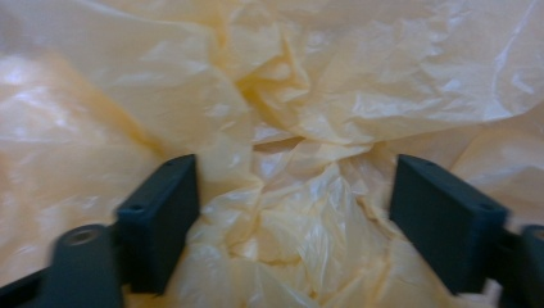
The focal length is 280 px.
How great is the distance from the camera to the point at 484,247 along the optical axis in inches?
2.56
